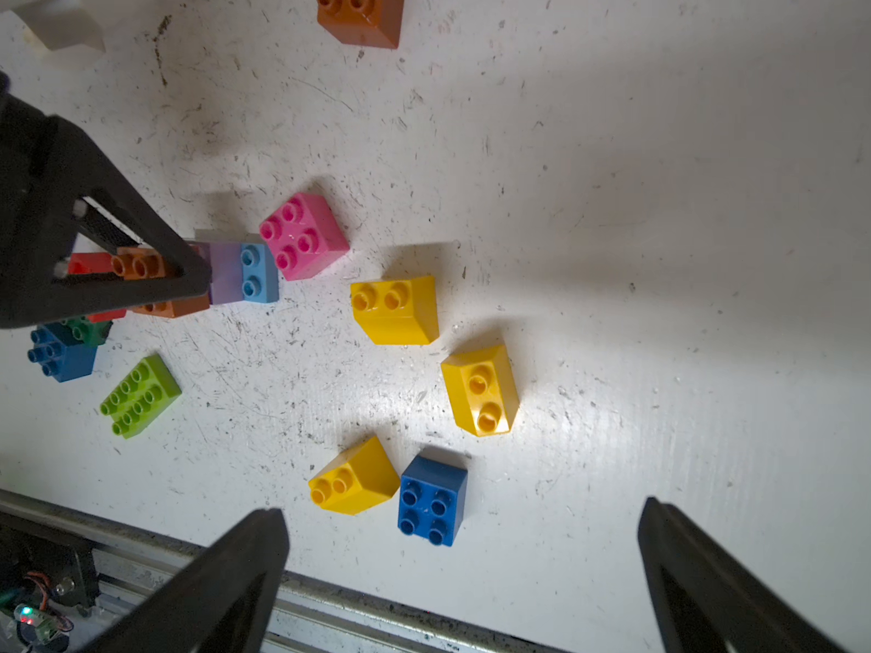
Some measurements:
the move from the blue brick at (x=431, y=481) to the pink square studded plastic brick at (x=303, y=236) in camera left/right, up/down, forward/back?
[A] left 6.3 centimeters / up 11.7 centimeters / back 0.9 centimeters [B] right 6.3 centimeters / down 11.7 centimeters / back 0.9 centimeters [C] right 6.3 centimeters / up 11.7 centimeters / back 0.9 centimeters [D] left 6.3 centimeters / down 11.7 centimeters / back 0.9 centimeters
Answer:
A
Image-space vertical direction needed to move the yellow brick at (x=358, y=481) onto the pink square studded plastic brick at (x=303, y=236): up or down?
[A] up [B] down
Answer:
A
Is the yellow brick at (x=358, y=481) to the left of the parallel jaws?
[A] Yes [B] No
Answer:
A
